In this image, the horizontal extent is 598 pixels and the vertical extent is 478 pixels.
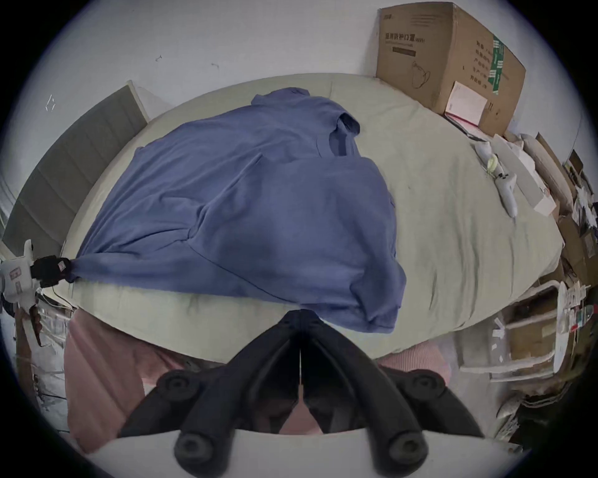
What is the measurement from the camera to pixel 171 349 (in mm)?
131

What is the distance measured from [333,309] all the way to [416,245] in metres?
0.112

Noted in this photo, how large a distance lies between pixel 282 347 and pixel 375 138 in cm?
33.7

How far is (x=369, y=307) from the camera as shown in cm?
13.7

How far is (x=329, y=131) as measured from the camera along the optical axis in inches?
10.46

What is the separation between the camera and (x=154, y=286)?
0.162 m

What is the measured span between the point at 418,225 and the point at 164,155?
0.528m

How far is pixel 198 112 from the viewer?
0.474 m

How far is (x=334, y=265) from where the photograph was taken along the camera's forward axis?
15.5cm

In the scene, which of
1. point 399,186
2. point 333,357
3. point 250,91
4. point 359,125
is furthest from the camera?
point 250,91

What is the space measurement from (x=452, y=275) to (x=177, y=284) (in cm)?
29.8

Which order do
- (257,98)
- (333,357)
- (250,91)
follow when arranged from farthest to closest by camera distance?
(250,91)
(257,98)
(333,357)

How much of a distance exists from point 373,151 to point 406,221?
0.451 feet

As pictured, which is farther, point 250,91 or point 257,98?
point 250,91

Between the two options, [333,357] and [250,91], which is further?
[250,91]

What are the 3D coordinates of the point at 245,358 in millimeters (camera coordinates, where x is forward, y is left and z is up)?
(60, 22, -49)

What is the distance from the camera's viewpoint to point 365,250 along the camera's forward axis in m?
0.157

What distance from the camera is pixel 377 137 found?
10.60 inches

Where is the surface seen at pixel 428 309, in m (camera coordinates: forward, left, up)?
(0.130, -0.122, -0.066)

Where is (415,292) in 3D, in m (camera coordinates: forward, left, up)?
(0.139, -0.110, -0.050)

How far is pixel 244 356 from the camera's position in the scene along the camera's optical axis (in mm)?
62

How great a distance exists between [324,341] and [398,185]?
21.5 centimetres

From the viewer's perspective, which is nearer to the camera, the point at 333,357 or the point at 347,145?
the point at 333,357
